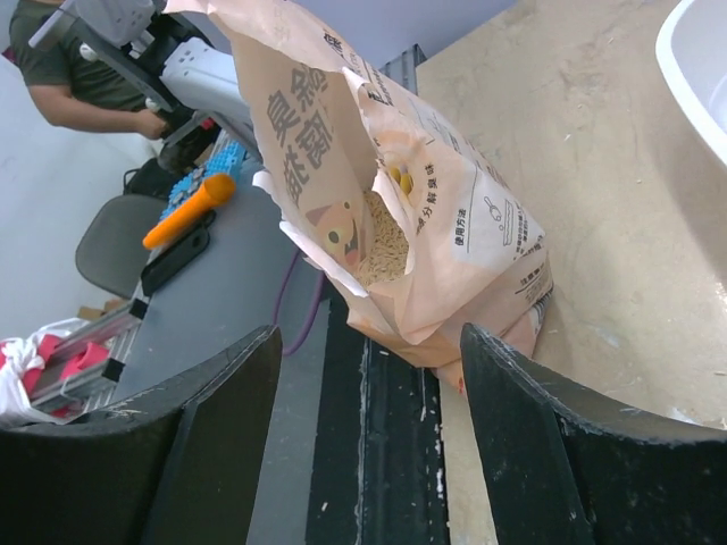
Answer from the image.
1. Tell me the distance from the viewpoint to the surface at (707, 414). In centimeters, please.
22.7 centimeters.
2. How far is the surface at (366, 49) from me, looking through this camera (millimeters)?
Around 664 millimeters.
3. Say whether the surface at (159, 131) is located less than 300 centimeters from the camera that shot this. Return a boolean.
True
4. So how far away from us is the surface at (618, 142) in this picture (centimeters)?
35.1 centimeters or so.
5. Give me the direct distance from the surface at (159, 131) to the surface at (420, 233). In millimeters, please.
Estimated: 1560 millimeters.
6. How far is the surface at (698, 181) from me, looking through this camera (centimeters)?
Approximately 29.5 centimeters.
